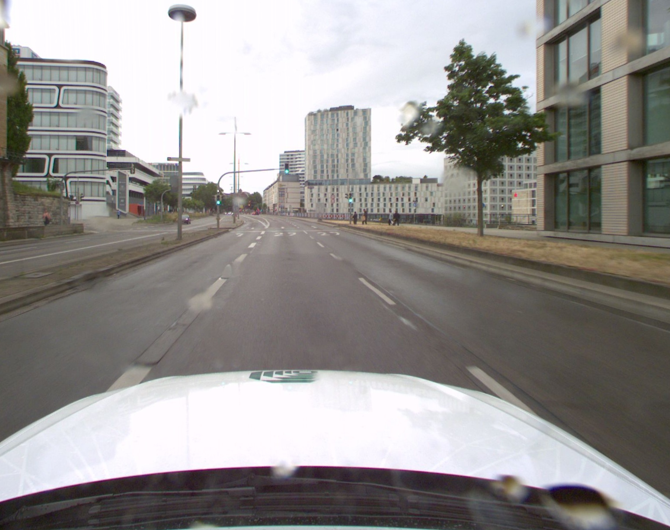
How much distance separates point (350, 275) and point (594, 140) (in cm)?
1830

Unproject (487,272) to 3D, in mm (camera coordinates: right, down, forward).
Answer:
(3733, 112, 11357)

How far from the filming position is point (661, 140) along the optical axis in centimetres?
1908

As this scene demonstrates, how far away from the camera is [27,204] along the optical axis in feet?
101

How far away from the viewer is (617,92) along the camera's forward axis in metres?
19.6

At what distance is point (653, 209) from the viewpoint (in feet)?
63.2

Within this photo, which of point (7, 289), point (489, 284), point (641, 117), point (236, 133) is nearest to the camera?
point (7, 289)

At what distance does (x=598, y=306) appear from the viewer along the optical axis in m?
7.58

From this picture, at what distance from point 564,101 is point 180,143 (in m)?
20.5

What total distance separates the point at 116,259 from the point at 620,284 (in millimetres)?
12397

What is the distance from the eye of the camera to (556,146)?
24.7 metres

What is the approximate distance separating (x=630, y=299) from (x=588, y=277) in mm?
1536

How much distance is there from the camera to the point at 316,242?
2134 centimetres

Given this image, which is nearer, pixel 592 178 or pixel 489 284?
pixel 489 284

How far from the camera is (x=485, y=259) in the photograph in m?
12.1

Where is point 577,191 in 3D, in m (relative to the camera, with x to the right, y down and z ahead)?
(13.01, -4.13, 24.83)

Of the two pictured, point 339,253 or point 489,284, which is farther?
point 339,253

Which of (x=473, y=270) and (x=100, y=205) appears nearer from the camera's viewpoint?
(x=473, y=270)

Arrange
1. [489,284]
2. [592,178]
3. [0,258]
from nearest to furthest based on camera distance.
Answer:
[489,284] → [0,258] → [592,178]

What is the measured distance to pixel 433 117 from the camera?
21617 millimetres

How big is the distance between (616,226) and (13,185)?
4068 centimetres

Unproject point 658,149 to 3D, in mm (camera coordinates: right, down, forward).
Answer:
(12510, -4615, 18018)

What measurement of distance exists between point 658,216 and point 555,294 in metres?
14.5
